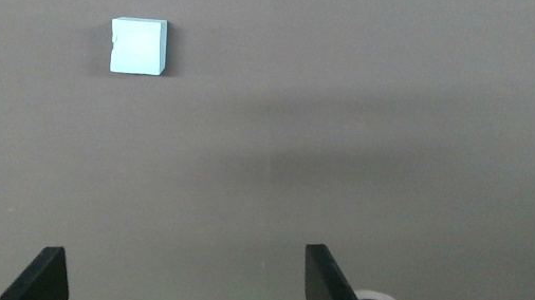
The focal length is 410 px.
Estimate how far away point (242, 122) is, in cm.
56.8
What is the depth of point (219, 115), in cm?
56.5
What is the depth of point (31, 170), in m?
0.588
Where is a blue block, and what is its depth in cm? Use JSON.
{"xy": [139, 38], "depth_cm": 47.9}
